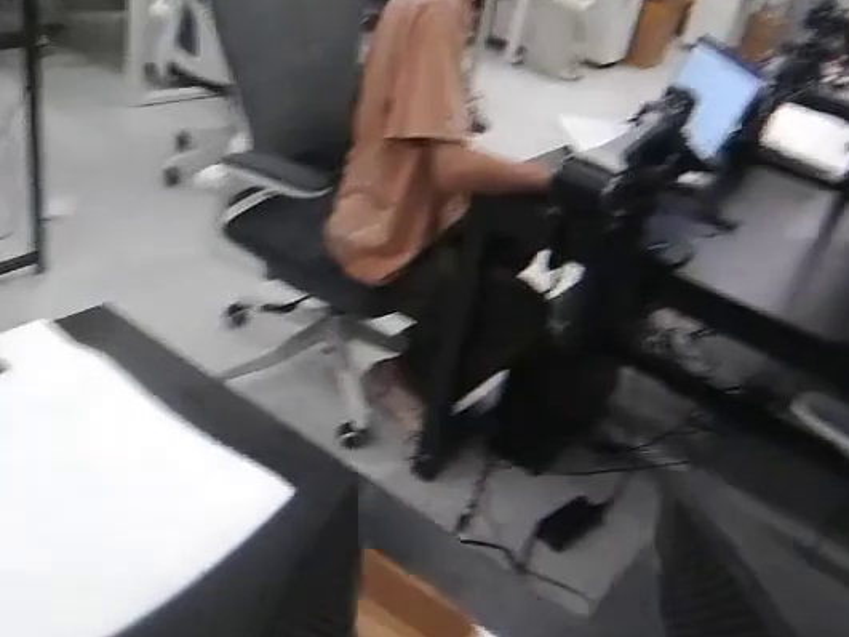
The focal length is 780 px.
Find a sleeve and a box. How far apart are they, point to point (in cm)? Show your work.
Sleeve: at (427, 108), depth ≈ 138.2 cm
Box: at (410, 631), depth ≈ 62.0 cm
Gap across the image ≈ 61.0 cm
Depth gap = 138.2 - 62.0 = 76.2 cm
Total distance = √(gap across the image² + depth gap²) = √(61.0² + 76.2²) = 97.6 cm
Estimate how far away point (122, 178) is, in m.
2.80
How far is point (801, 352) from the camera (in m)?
1.25
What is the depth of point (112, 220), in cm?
253.9
